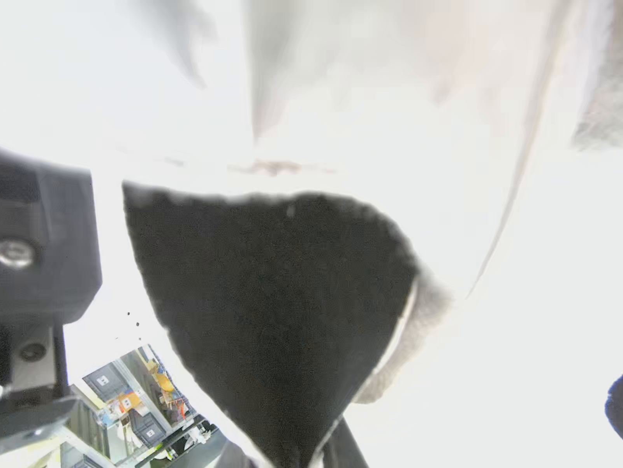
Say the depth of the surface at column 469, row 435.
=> 7 centimetres
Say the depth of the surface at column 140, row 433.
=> 7 centimetres
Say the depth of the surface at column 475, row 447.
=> 7 centimetres
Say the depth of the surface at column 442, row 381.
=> 13 centimetres
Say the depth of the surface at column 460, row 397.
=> 13 centimetres
